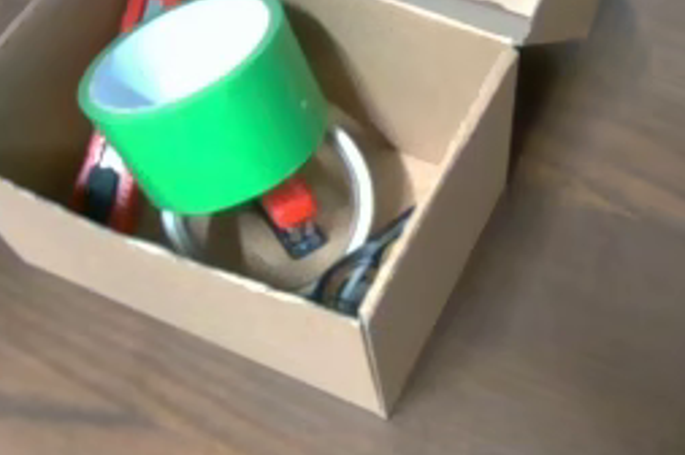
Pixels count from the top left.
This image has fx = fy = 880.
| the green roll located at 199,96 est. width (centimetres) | 8.2 |
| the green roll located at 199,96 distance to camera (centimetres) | 32.1 |
